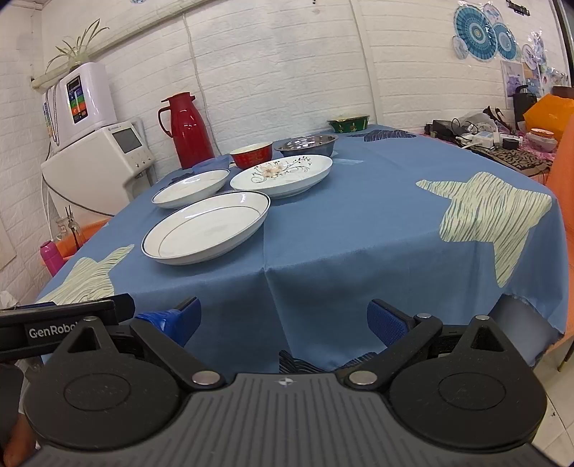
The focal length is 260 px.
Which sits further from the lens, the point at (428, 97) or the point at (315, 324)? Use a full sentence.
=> Between the point at (315, 324) and the point at (428, 97), the greater distance from the camera belongs to the point at (428, 97).
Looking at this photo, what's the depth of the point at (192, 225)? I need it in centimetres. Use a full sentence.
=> Looking through the camera, the point at (192, 225) is about 37.9 cm away.
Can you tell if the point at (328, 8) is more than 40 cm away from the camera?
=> yes
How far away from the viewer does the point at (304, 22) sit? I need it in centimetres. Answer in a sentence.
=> The distance from the camera to the point at (304, 22) comes out to 81.7 cm.
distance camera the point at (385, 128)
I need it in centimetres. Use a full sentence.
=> From the viewpoint of this photo, the point at (385, 128) is 85.1 cm away.
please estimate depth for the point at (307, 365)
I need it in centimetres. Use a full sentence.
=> The distance between the lens and the point at (307, 365) is 28.6 cm.
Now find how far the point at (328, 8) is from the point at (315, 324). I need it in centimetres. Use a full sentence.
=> The segment joining the point at (315, 324) and the point at (328, 8) has a length of 114.0 cm.
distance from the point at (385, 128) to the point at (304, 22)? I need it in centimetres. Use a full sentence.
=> A straight line from the point at (385, 128) to the point at (304, 22) would be 54.2 cm long.
